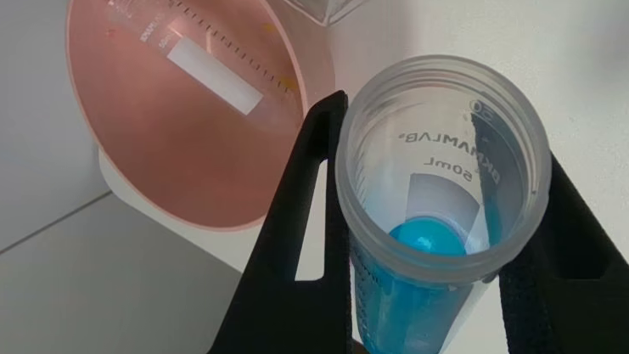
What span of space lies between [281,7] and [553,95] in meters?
0.14

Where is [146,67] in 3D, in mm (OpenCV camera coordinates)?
(-97, -65, 327)

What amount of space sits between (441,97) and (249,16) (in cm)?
22.9

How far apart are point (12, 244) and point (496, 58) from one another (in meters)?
0.36

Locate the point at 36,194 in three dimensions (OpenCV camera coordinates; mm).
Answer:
(-197, 11, 415)

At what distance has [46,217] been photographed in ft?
1.42

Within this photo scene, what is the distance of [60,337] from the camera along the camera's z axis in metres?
0.52

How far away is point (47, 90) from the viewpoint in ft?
1.25

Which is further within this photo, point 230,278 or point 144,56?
point 230,278

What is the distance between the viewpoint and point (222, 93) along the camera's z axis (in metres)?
0.29

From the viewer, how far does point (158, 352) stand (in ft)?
2.29

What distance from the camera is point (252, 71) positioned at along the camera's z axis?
0.29m

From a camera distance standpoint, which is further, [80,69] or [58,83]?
[58,83]

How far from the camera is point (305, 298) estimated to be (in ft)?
0.26

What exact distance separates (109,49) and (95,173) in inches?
6.88

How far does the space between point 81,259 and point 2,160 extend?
0.463 feet

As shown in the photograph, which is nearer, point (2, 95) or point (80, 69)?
point (80, 69)

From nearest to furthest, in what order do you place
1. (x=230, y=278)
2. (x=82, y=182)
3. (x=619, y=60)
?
1. (x=619, y=60)
2. (x=82, y=182)
3. (x=230, y=278)

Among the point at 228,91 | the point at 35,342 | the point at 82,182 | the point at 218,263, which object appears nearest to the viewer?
the point at 228,91

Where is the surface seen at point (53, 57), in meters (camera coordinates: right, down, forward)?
(-0.170, -0.079, 0.371)

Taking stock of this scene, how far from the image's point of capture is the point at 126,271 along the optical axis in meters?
0.56

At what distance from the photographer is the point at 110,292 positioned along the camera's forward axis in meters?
0.55

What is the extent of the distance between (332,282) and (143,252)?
52.3 cm
